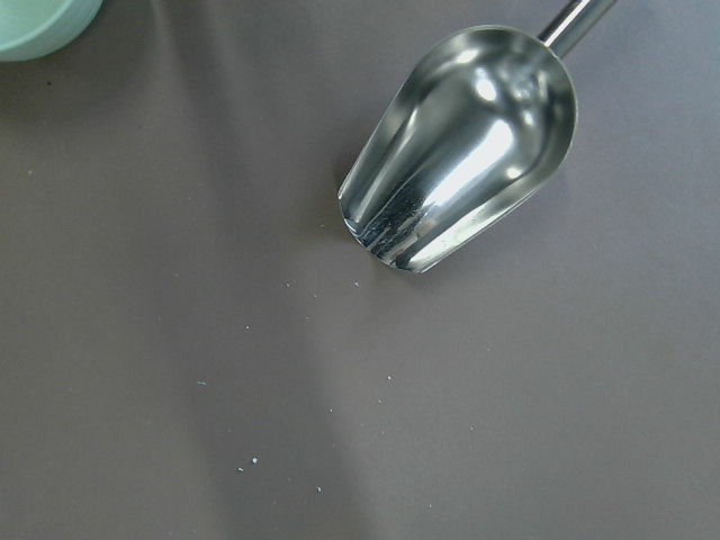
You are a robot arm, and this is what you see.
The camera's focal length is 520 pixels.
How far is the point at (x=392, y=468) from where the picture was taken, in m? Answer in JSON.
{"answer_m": 0.334}

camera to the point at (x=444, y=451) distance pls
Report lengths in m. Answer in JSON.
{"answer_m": 0.332}

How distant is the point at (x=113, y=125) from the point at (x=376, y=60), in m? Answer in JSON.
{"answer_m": 0.172}

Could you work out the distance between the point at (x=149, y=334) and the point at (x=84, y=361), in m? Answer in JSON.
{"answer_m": 0.046}

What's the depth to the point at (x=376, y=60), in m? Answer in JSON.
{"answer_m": 0.324}

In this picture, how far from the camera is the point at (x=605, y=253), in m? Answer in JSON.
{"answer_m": 0.324}

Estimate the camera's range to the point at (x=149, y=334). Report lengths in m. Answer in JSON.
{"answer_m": 0.336}

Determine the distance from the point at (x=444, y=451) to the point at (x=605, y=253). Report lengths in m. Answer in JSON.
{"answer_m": 0.161}

